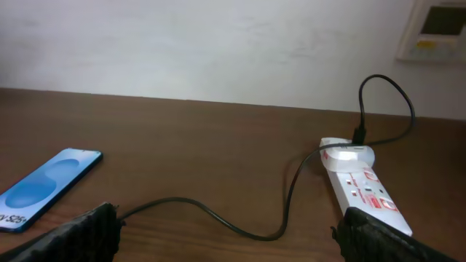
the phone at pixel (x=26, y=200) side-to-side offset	26.3 cm to the left.
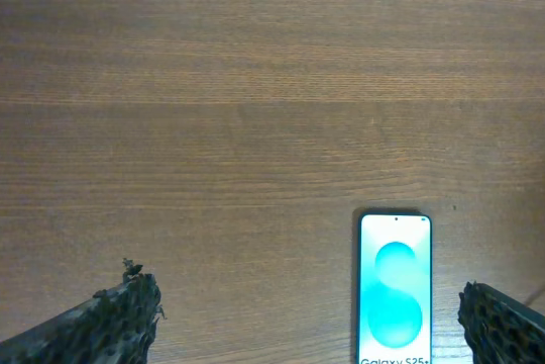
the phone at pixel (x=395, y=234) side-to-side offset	8.0 cm to the right.
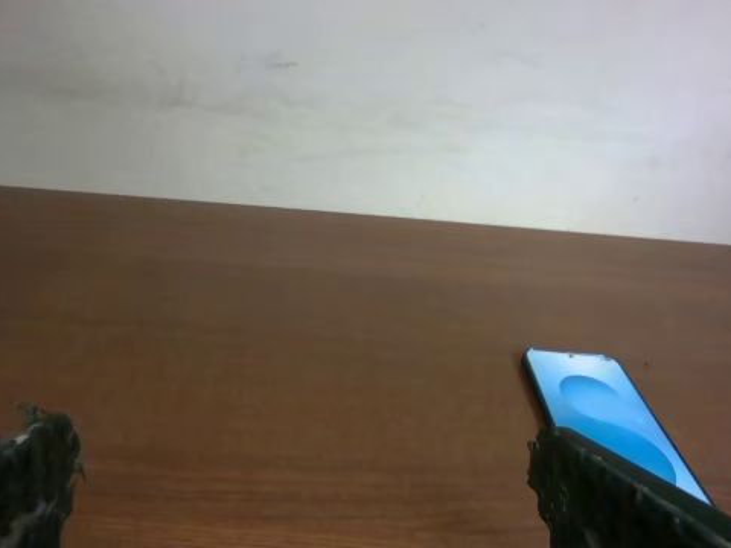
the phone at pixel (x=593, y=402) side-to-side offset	19.9 cm to the right.
